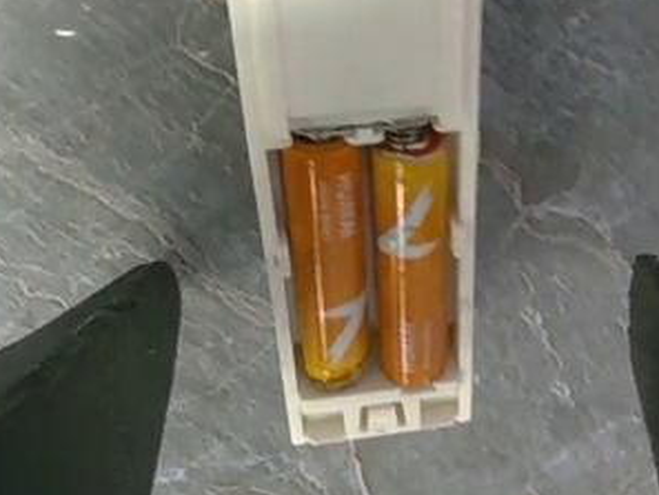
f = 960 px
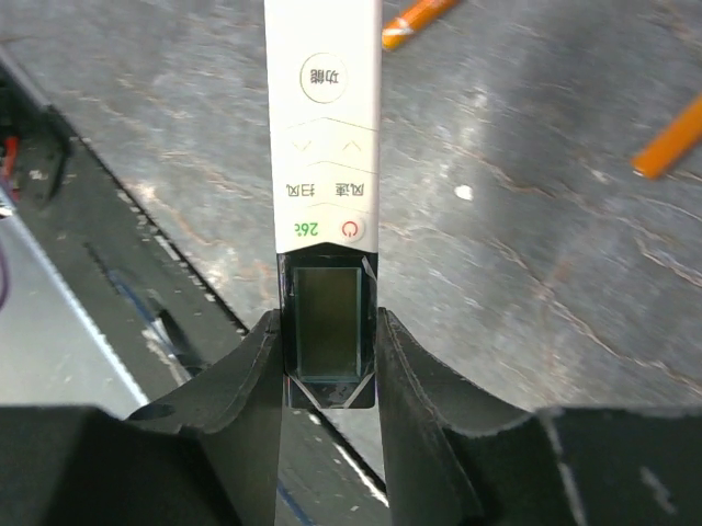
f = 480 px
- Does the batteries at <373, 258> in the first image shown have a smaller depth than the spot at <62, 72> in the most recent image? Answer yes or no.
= yes
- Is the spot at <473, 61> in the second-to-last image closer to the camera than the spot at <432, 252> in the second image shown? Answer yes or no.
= yes
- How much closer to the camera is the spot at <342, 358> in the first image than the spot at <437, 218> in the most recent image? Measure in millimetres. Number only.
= 86
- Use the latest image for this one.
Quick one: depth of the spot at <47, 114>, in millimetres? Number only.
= 388
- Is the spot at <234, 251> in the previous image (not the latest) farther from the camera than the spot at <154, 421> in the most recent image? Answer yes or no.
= yes
